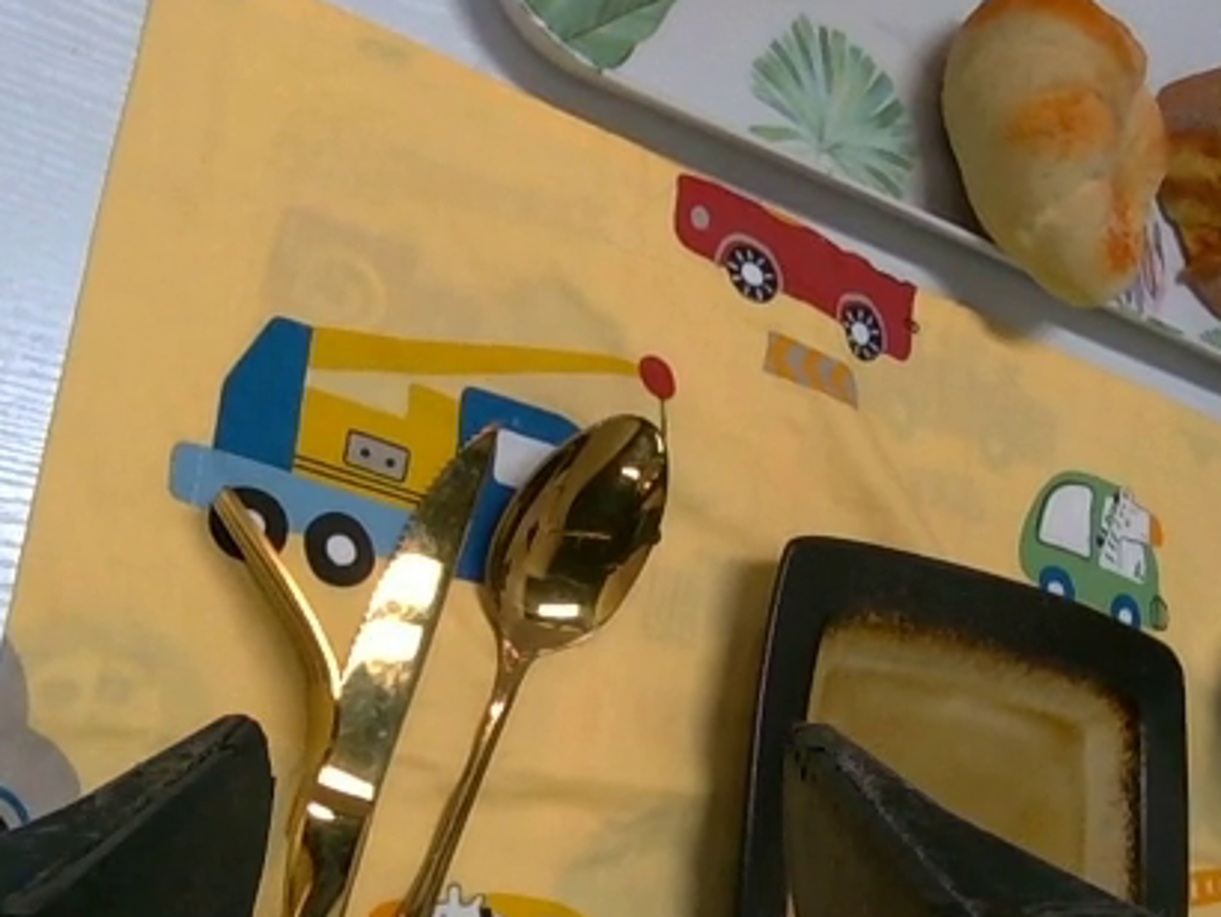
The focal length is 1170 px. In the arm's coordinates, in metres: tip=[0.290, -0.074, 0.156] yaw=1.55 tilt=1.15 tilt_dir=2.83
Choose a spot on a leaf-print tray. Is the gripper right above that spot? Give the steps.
Leaf-print tray: pixel (808, 55)
Going straight down, the gripper lands at: (214, 779)
Offset right in the image ≈ 0.176 m
Offset up in the image ≈ 0.240 m
Image right, in the arm's axes = (cos(yaw), sin(yaw)) = (cos(1.55), sin(1.55)) = (0.021, 1.000)
Image up, in the arm's axes = (-sin(yaw), cos(yaw)) = (-1.000, 0.021)
Move = offset right × image right + offset up × image up = 0.176 × (0.021, 1.000) + 0.240 × (-1.000, 0.021) = (-0.236, 0.181) m
Goal = tip + move = (0.290, -0.074) + (-0.236, 0.181) = (0.054, 0.107) m
Length of the move = √((-0.236)² + 0.181²) = 0.297 m
Lined up (within 0.02 m)? 0.297 ≥ 0.02, so no
